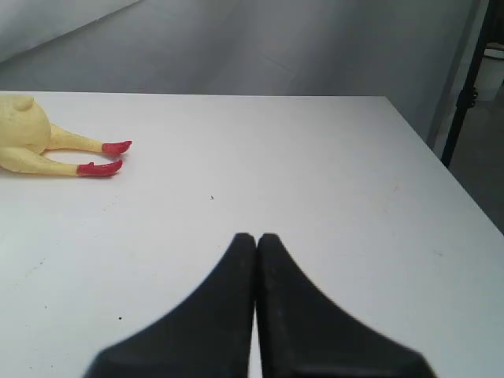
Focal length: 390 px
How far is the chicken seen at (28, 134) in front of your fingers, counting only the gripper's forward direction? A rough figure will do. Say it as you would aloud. Thirty-three centimetres
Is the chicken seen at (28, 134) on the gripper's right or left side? Left
